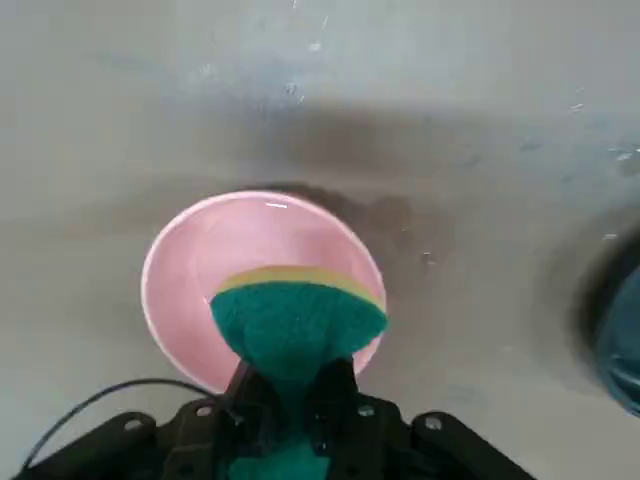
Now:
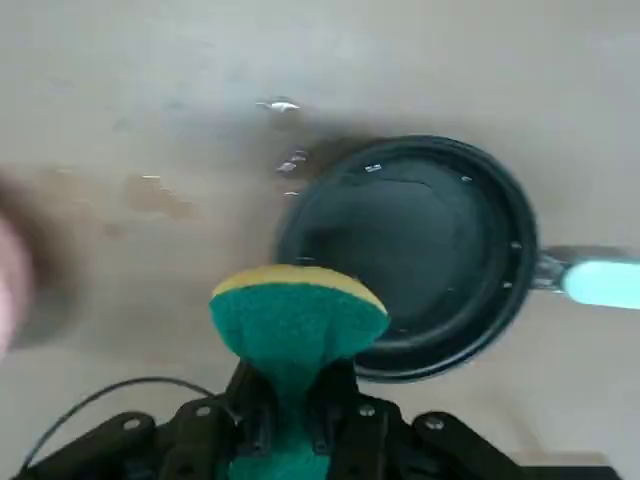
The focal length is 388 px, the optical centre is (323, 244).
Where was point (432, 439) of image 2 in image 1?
on the gripper
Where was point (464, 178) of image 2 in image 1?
out of view
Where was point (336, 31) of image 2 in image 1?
out of view
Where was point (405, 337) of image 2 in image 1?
out of view
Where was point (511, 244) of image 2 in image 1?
out of view
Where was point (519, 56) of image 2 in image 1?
out of view
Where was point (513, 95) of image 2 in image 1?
out of view
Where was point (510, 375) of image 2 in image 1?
out of view
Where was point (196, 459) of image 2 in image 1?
on the gripper
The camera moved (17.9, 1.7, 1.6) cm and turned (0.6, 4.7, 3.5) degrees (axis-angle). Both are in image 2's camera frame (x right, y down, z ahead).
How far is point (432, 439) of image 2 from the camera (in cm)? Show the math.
In image 1: it moves with the camera, so can't triangulate
Depth ≈ 9.2 cm
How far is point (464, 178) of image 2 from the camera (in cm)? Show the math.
In image 1: out of view, so can't triangulate
Depth ≈ 24.1 cm
